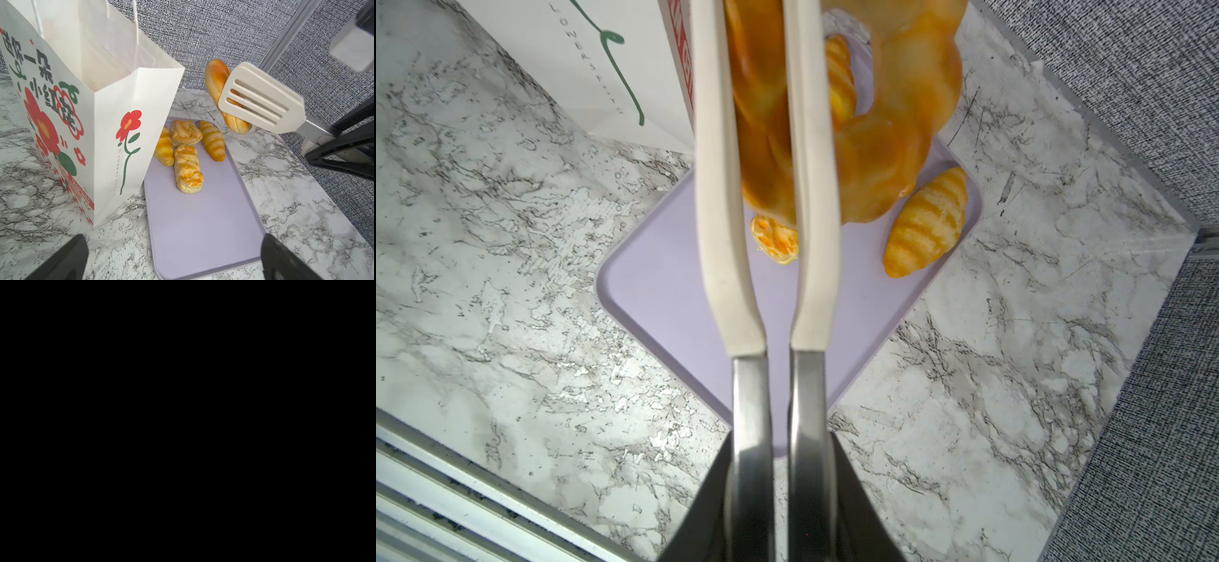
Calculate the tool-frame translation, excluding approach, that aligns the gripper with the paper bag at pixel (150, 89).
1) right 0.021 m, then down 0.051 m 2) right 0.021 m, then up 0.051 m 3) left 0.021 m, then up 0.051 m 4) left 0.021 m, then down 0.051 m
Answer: 3
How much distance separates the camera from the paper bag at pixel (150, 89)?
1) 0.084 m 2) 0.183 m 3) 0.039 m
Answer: 2
